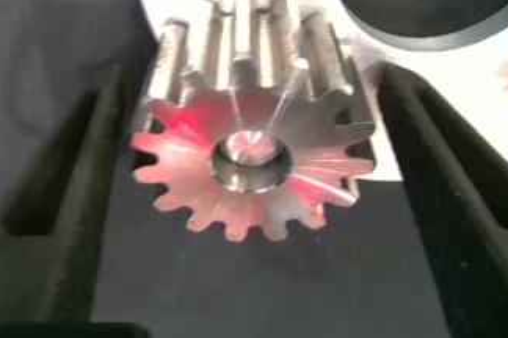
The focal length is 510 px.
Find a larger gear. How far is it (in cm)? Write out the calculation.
Position in the image: (262, 127)
Opposite edges: (148, 114), (370, 114)
Size in pixels = 370 − 148 = 222 px
Physical size ≈ 4.2 cm
Distance = focal length × physical size / size in pixels = 510 × 4.2 / 222 = 9.6 cm
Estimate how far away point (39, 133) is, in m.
0.155
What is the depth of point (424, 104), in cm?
10.9
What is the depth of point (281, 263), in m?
0.184
